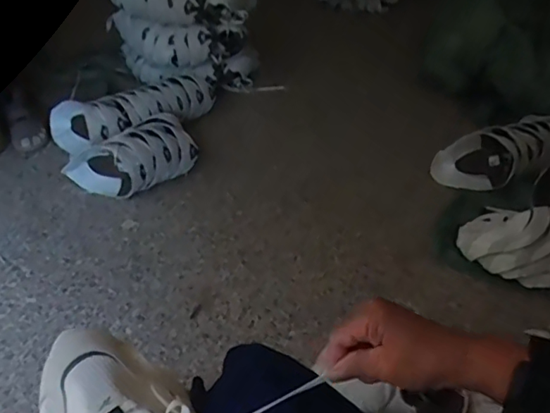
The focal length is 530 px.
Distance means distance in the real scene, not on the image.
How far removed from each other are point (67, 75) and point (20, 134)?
13.10 inches

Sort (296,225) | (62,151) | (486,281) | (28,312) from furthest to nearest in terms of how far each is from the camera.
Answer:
(62,151)
(296,225)
(486,281)
(28,312)

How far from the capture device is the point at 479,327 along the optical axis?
3.530ft

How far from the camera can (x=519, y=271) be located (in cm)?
114.5

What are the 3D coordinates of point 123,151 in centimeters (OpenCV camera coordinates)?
(-37.2, -13.6, 130.5)

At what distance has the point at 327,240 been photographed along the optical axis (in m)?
1.24

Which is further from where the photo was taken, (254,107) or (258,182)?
(254,107)

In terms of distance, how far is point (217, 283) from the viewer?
1.16 m

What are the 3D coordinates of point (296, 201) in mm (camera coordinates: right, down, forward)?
(55, -14, 1385)

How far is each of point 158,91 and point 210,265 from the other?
637mm

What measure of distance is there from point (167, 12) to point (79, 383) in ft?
4.70

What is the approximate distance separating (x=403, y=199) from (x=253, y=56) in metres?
0.85

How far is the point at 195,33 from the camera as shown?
169.0 centimetres

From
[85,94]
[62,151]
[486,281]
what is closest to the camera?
[486,281]

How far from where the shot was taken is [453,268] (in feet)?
4.00

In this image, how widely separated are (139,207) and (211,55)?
25.95 inches

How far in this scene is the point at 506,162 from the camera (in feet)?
4.68

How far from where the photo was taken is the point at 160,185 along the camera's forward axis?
1.40 metres

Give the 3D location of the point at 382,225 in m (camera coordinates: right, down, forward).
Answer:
(0.263, 0.045, 1.293)

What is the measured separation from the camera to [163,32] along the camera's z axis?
5.516 feet

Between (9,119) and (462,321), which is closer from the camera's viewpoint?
(462,321)

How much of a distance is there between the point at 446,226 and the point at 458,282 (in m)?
0.14

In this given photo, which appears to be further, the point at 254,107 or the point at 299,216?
the point at 254,107
